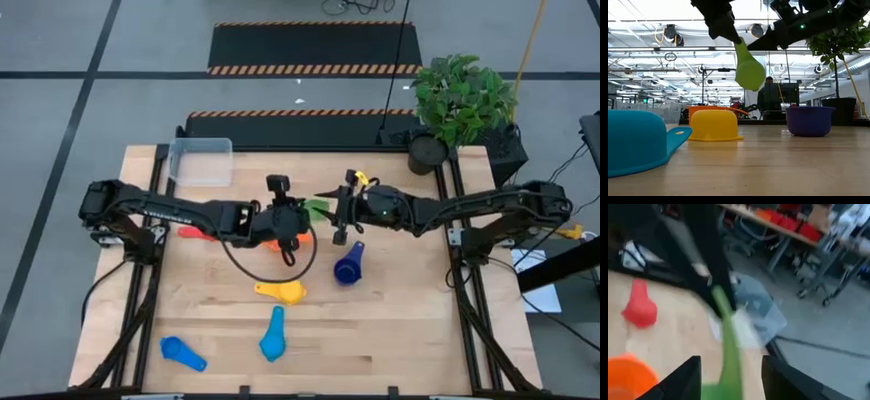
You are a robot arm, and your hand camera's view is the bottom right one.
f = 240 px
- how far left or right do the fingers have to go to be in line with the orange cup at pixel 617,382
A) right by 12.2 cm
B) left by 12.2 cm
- B) left by 12.2 cm
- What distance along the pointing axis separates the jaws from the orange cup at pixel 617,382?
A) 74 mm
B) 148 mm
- B) 148 mm
